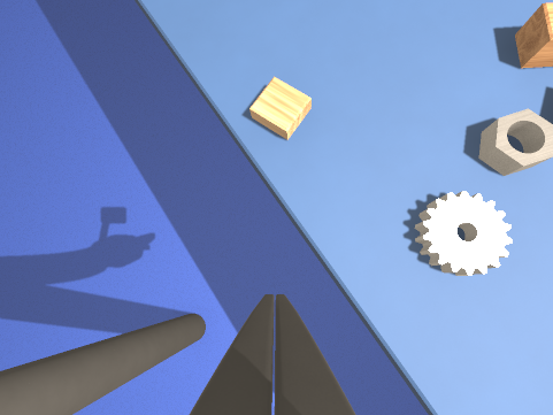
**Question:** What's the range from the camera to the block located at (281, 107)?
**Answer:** 0.194 m

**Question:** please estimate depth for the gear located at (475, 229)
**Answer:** 0.168 m

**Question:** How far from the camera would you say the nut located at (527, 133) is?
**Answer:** 0.183 m

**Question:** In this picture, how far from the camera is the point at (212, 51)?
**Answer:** 0.227 m

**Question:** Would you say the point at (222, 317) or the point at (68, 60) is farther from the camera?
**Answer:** the point at (68, 60)

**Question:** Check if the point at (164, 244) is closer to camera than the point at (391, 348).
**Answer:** no

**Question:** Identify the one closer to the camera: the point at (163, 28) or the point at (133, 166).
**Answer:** the point at (163, 28)

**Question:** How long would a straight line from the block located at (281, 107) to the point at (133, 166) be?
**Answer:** 1.044 m

